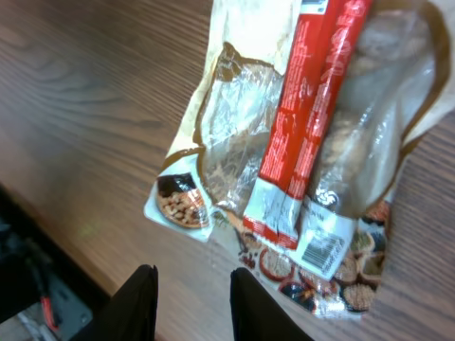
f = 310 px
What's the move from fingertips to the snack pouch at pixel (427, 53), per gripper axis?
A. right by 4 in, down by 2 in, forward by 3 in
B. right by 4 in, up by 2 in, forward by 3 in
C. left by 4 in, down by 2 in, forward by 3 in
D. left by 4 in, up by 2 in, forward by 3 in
B.

